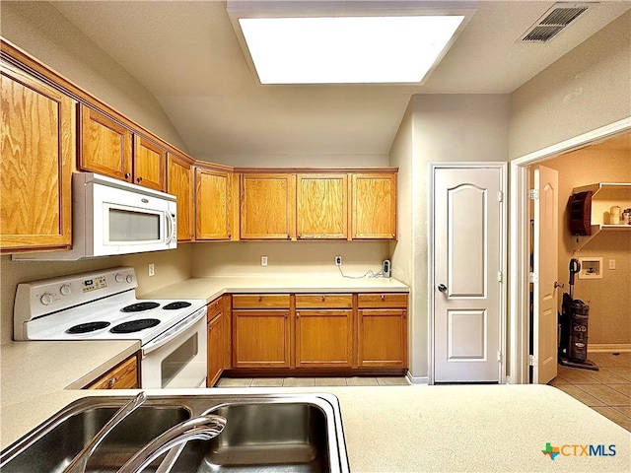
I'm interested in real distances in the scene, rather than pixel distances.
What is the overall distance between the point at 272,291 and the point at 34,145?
2.12 meters

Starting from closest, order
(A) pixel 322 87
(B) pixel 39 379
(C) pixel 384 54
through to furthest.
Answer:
(B) pixel 39 379
(C) pixel 384 54
(A) pixel 322 87

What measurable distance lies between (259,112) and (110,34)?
1.34m

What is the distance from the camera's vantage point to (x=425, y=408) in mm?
939

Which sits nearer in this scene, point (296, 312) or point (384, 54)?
point (384, 54)

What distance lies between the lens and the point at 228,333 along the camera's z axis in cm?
299

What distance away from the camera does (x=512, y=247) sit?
276 cm

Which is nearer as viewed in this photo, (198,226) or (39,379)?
(39,379)

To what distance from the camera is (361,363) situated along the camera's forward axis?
3039 millimetres

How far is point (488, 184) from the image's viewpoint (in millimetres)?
2797

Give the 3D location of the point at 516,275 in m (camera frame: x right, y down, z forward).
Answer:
(1.77, 0.34, 2.73)

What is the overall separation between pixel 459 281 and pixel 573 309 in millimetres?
1592

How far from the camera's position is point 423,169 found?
2.84 metres

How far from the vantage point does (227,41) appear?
2.08 meters

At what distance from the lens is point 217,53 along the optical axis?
7.27 ft

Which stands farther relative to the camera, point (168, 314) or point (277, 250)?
point (277, 250)

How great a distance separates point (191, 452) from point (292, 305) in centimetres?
215

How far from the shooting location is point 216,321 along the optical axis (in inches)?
108

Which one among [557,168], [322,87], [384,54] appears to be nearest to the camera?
[384,54]

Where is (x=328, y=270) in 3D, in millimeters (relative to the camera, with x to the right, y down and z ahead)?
(161, 412, 3760)

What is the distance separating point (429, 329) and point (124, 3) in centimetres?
323

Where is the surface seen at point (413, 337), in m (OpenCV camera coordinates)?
(0.91, 0.94, 2.88)

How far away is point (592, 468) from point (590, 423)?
219 mm
